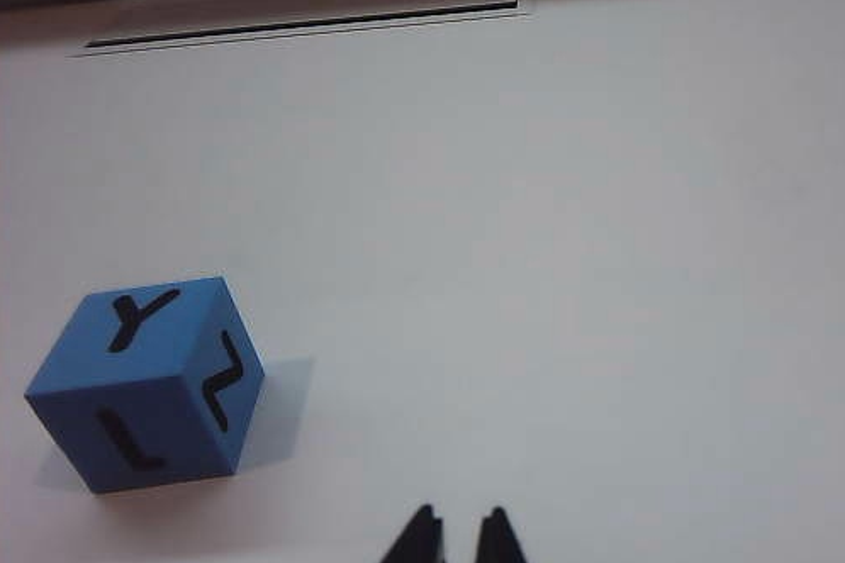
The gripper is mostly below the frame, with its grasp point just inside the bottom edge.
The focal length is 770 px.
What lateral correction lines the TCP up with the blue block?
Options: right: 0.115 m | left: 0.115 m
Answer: left: 0.115 m
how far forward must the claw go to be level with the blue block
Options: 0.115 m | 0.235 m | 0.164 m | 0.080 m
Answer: 0.115 m
